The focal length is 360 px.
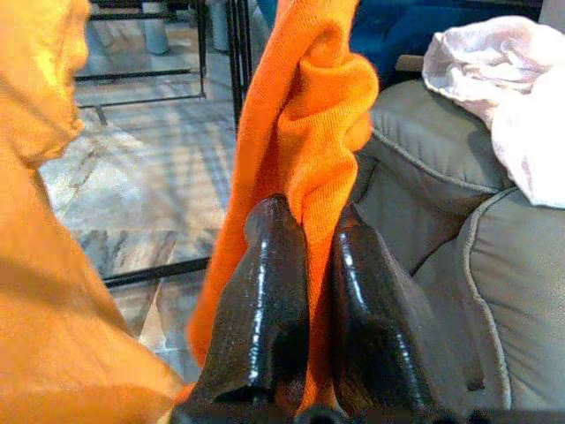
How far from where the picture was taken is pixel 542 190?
32.0cm

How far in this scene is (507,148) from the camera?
1.133 ft

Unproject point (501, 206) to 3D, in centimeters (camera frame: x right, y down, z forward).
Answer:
(21.2, 0.0, 34.7)

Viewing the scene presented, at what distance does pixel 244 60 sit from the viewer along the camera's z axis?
2.236ft

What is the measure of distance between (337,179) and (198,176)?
1.030m

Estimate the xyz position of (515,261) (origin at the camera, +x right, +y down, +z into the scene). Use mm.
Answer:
(207, 50, 318)

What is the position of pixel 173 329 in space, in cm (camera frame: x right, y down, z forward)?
(-24.5, 28.0, 81.3)

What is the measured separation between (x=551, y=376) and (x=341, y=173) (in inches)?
12.35

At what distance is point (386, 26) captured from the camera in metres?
0.464

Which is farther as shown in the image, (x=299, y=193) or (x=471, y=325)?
(x=471, y=325)

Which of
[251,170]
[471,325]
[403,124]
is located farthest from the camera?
[403,124]

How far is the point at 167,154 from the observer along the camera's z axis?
111.2cm

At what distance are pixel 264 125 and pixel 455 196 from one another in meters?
0.344

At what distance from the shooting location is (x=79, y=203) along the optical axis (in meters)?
0.981

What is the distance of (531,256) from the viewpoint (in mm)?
314

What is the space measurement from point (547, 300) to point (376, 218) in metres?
0.266

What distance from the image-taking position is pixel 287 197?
0.275 feet

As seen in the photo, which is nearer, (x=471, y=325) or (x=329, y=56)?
(x=329, y=56)

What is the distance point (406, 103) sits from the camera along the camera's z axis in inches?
17.70

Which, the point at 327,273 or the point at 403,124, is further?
the point at 403,124

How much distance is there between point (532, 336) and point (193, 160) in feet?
3.194

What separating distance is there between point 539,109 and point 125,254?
0.884 metres

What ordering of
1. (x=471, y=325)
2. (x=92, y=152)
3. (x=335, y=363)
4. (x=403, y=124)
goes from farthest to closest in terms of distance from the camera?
(x=92, y=152) → (x=403, y=124) → (x=471, y=325) → (x=335, y=363)
